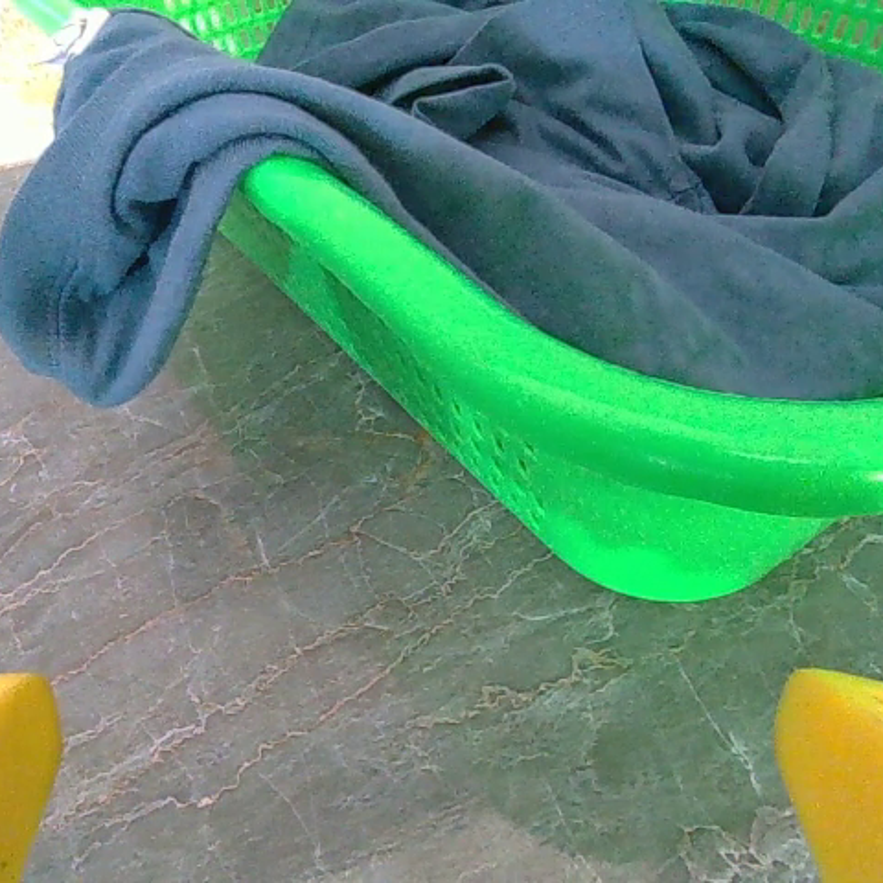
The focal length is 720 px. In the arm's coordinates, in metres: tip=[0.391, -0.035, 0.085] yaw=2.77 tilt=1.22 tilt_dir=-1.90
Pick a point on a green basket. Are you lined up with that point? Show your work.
Green basket: pixel (674, 486)
Going straight down, the gripper lands at: (452, 848)
Error right in the picture: about 0.035 m
Error up in the picture: about 0.020 m
Picture right, in the arm's axes = (cos(yaw), sin(yaw)) = (cos(2.77), sin(2.77)) = (-0.932, 0.363)
Picture up, in the arm's axes = (-sin(yaw), cos(yaw)) = (-0.363, -0.932)
Move = error right * picture right + error up * picture up = 0.035 * (-0.932, 0.363) + 0.020 * (-0.363, -0.932) = (-0.040, -0.006) m
Target = tip + move = (0.391, -0.035) + (-0.040, -0.006) = (0.351, -0.041) m
Distance to move = sqrt((-0.040)^2 + (-0.006)^2) = 0.040 m
Lined up (within 0.02 m)? 0.040 >= 0.02, so no
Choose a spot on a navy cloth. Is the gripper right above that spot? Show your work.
Navy cloth: pixel (703, 197)
Going straight down, the gripper lands at: (452, 848)
Error right in the picture: about 0.094 m
Error up in the picture: about 0.188 m
Picture right, in the arm's axes = (cos(yaw), sin(yaw)) = (cos(2.77), sin(2.77)) = (-0.932, 0.363)
Picture up, in the arm's axes = (-sin(yaw), cos(yaw)) = (-0.363, -0.932)
Move = error right * picture right + error up * picture up = 0.094 * (-0.932, 0.363) + 0.188 * (-0.363, -0.932) = (-0.156, -0.141) m
Target = tip + move = (0.391, -0.035) + (-0.156, -0.141) = (0.235, -0.176) m
Distance to move = sqrt((-0.156)^2 + (-0.141)^2) = 0.210 m
Lined up (within 0.02 m)? 0.210 >= 0.02, so no
